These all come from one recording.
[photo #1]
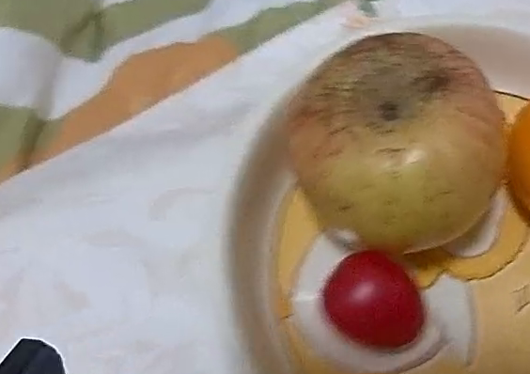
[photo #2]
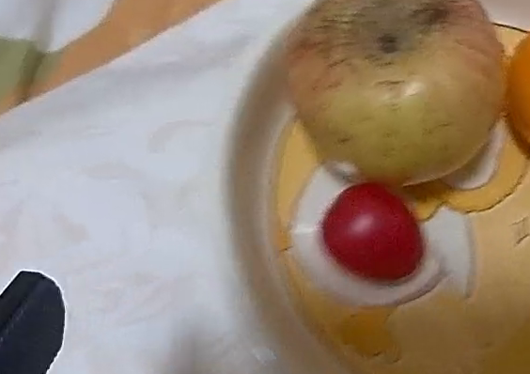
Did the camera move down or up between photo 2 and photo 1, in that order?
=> Up.
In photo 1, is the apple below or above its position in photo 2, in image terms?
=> Below.
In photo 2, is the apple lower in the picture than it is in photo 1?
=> No.
